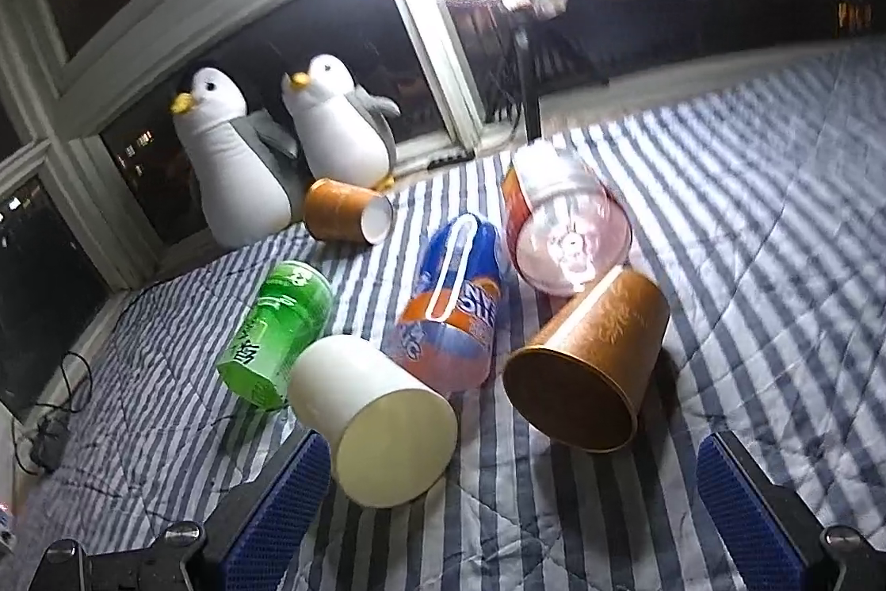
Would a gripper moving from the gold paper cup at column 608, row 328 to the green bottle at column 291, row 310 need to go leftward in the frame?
Yes
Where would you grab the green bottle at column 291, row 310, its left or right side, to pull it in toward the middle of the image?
Right
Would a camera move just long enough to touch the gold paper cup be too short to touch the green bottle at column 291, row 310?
Yes
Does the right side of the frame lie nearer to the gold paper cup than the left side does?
Yes
